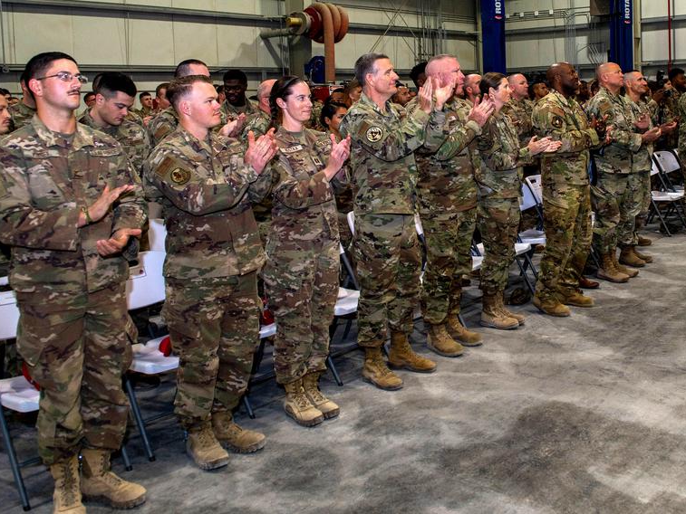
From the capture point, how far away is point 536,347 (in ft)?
16.4

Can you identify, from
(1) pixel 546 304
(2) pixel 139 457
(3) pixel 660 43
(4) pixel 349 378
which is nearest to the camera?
(2) pixel 139 457

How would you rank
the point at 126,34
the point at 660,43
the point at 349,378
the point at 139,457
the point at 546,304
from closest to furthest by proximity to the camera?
the point at 139,457 < the point at 349,378 < the point at 546,304 < the point at 126,34 < the point at 660,43

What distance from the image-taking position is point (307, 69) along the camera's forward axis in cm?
1249

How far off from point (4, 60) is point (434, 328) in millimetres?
7098

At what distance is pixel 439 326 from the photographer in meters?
4.98

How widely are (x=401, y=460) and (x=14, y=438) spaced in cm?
185

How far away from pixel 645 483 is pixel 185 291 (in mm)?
1915

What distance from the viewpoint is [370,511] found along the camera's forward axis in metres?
3.06

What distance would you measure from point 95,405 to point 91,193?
0.80m

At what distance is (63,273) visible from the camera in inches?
117

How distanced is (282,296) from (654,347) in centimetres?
234

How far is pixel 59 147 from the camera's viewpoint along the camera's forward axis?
3022 mm

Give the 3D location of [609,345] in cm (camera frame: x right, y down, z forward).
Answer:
(157, 52, 495)

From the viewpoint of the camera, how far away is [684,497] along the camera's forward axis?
3040 mm

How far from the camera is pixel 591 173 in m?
6.64

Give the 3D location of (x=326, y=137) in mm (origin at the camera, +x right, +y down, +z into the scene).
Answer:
(-79, -586, 4124)

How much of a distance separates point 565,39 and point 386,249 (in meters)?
13.1

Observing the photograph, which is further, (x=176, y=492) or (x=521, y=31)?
(x=521, y=31)

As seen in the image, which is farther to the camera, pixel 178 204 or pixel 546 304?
pixel 546 304

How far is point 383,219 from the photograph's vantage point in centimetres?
428

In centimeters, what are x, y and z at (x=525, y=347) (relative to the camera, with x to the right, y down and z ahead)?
(108, 54, 499)

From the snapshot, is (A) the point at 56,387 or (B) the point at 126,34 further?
(B) the point at 126,34
